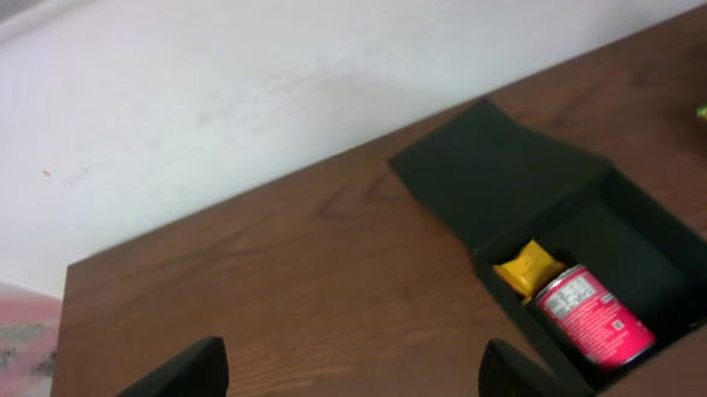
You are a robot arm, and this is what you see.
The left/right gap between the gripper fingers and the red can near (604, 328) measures 0.263 metres to the right.
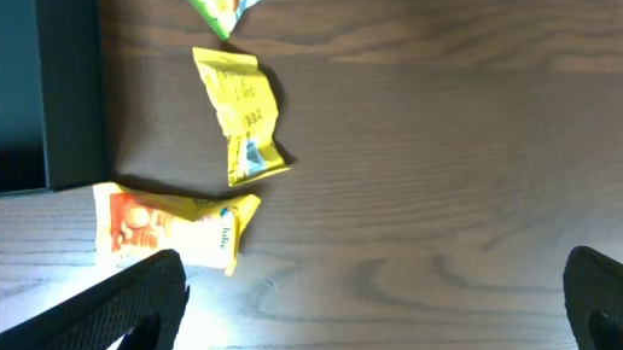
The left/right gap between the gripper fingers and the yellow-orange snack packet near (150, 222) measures 0.161 metres to the left.
